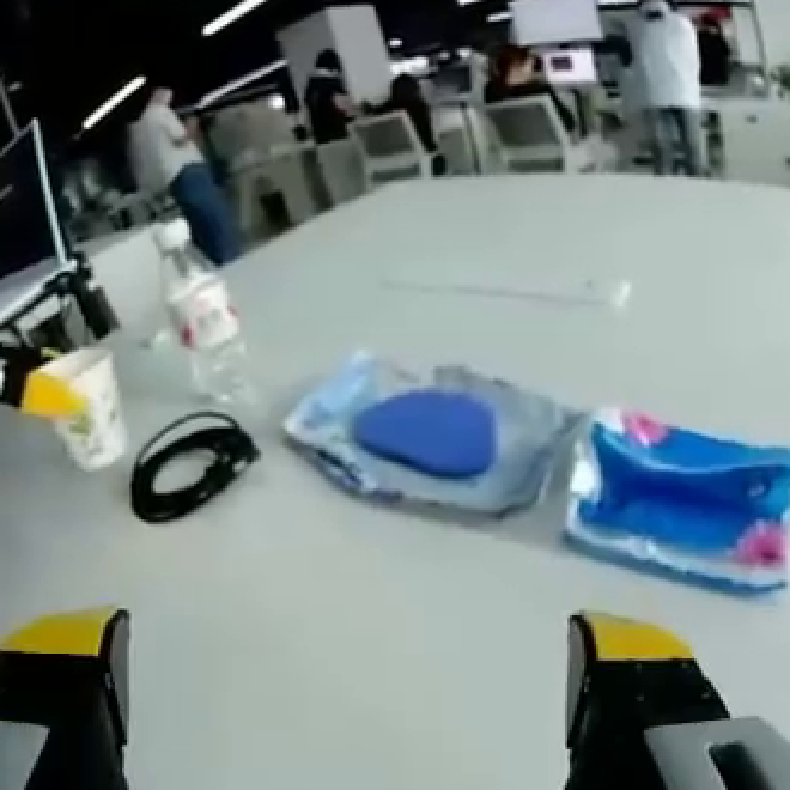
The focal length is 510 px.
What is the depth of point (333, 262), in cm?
77.5
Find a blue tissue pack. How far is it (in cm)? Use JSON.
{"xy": [673, 503], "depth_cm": 22.5}
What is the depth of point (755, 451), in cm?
23.0
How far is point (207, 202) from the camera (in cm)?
300.5
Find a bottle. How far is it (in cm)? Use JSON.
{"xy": [199, 312], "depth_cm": 43.3}
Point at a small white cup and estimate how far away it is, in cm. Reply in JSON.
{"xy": [94, 434], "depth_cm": 38.6}
